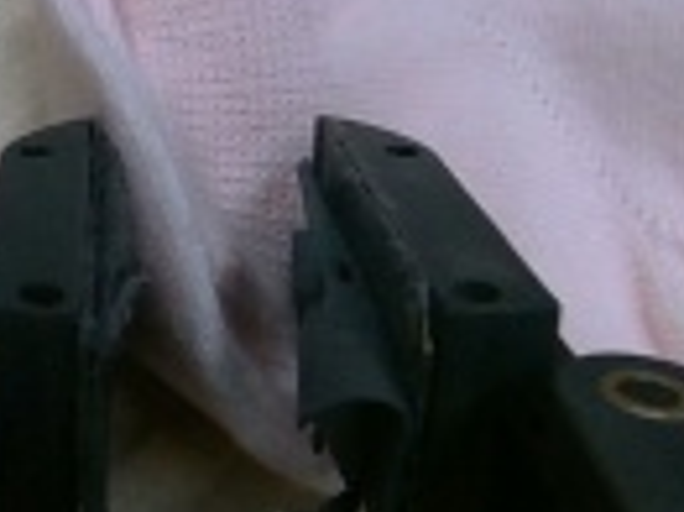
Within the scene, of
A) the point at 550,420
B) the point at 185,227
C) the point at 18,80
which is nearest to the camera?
the point at 550,420

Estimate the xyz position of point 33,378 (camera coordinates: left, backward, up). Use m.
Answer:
(0.019, -0.068, -0.008)

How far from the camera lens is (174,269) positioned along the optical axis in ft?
0.305

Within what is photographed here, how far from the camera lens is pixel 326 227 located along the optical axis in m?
0.091

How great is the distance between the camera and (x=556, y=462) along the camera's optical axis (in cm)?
7.0

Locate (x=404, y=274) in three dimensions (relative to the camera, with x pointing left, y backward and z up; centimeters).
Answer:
(-0.4, -7.7, -0.1)

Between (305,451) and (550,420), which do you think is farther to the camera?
(305,451)

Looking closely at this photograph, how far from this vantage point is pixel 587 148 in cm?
11.3

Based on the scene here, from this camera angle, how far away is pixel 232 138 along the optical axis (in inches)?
3.96

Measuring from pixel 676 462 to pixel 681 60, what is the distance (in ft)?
0.190

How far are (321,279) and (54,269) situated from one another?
21 millimetres

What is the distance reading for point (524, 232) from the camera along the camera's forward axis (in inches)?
4.22

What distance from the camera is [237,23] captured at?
0.102 meters

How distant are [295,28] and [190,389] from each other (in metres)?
0.034

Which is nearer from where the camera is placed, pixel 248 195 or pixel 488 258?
pixel 488 258

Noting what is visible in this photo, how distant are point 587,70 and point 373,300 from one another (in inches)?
1.69

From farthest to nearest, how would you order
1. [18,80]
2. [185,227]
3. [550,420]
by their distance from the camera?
[18,80] → [185,227] → [550,420]

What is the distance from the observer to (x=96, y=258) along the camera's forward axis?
80 mm

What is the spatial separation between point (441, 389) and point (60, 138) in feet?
0.120

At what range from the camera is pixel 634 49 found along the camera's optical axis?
0.375ft

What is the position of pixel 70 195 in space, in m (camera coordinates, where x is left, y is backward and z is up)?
(0.020, -0.082, 0.004)

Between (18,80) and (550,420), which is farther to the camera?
(18,80)
